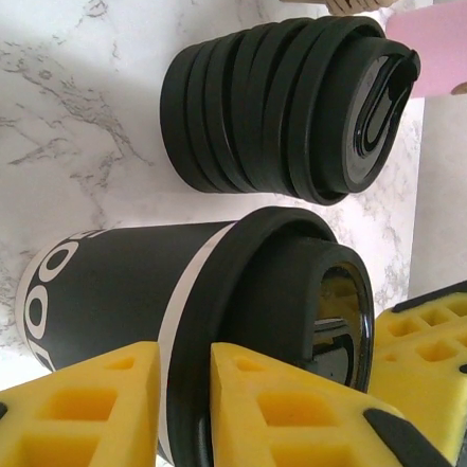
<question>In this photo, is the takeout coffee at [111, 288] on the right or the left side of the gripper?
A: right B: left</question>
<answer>B</answer>
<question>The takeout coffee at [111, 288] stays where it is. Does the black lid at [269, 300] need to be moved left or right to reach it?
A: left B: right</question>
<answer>A</answer>
